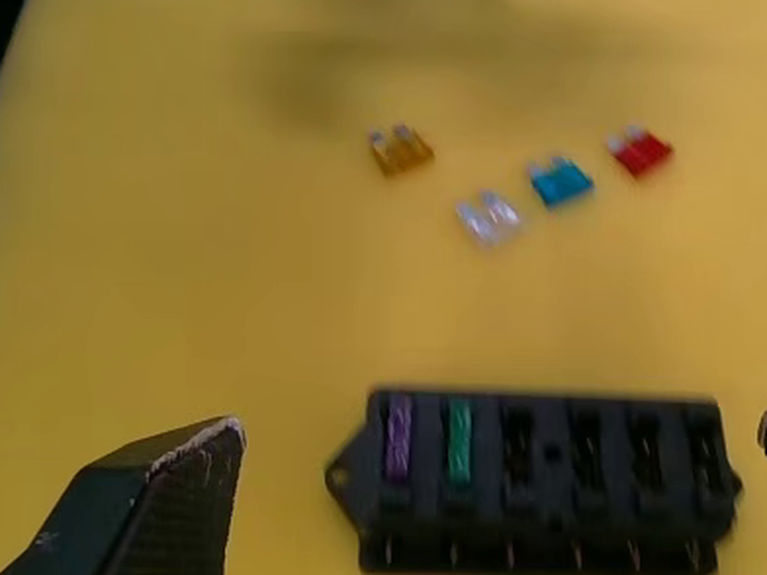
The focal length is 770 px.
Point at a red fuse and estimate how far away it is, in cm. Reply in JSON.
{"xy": [634, 149], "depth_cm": 26.6}
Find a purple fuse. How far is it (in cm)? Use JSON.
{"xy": [400, 423], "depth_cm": 18.2}
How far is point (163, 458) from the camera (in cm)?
7.9
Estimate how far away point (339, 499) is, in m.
0.198
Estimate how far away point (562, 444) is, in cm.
18.5
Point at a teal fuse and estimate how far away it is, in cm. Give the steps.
Position in the image: (460, 409)
Edges: (458, 399), (458, 484)
Apparent size = 484 - 399 = 85 px
Physical size ≈ 2.1 cm
Depth = focal length * physical size / apparent size = 770 * 2.1 / 85 = 19.0 cm
